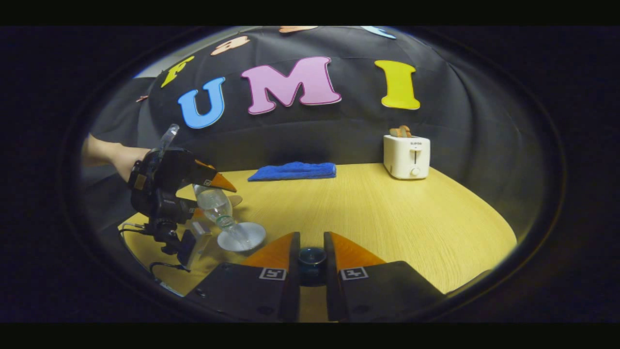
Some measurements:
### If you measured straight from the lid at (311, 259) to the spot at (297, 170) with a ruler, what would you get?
About 0.552 meters, straight-line.

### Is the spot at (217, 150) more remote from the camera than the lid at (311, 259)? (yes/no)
Yes.

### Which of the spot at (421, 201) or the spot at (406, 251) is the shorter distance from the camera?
The spot at (406, 251) is in front.

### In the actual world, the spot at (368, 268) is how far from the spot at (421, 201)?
Close to 0.356 meters.

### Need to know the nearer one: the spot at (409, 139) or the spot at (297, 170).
The closer one is the spot at (409, 139).

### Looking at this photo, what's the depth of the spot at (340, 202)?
Depth: 0.392 meters.

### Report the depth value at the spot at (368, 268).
I'd say 0.070 meters.

